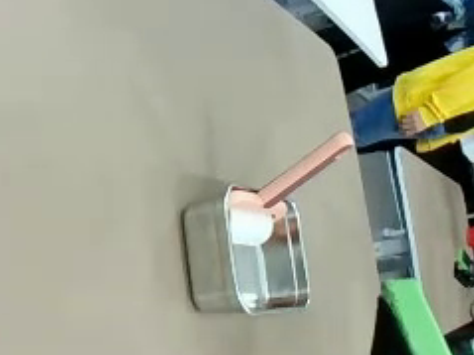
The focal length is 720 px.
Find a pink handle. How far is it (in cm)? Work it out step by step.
Position in the image: (338, 141)
Endpoints: (260, 203), (350, 135)
Span in the image = sqrt((350 - 260)^2 + (203 - 135)^2) = 113 px
Physical span ≈ 11.2 cm
Depth = focal length * physical span / span in the image = 720 * 11.2 / 113 = 71.4 cm
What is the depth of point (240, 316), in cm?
73.7
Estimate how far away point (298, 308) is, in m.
0.734
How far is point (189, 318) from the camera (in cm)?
65.2
